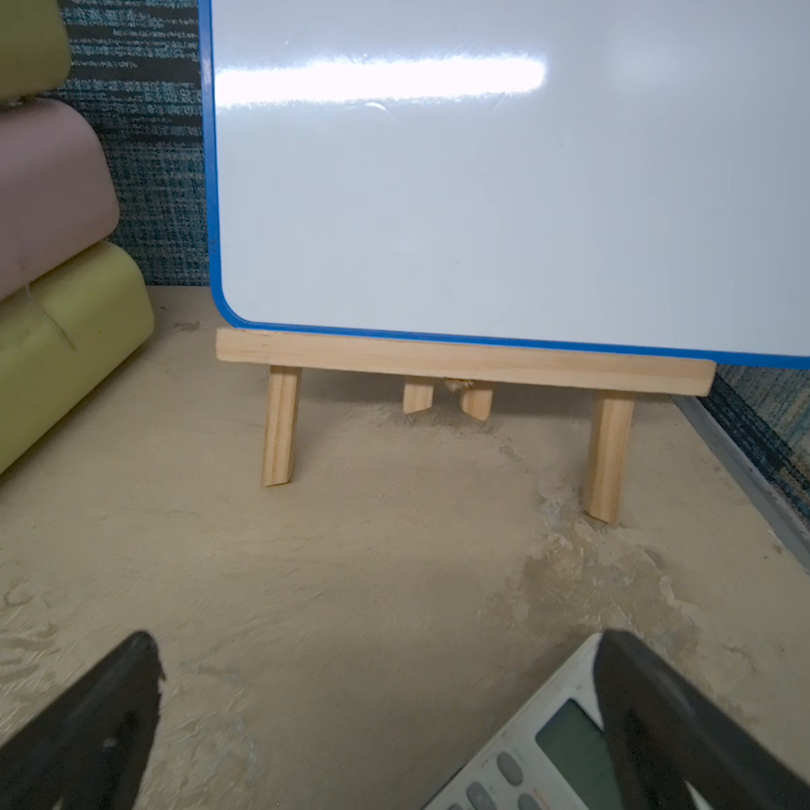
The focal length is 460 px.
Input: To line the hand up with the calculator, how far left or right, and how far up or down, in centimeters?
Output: 5.2 to the right, 8.8 down
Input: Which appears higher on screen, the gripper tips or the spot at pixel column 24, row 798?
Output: the gripper tips
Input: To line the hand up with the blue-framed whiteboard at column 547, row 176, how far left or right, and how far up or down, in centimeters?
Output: 7.1 to the right, 8.1 up
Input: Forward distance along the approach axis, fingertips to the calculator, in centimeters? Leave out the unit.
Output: 2.9
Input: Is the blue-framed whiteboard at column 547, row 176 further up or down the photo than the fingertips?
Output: up
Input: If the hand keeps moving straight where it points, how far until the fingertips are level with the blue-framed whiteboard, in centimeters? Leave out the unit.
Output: 15.6
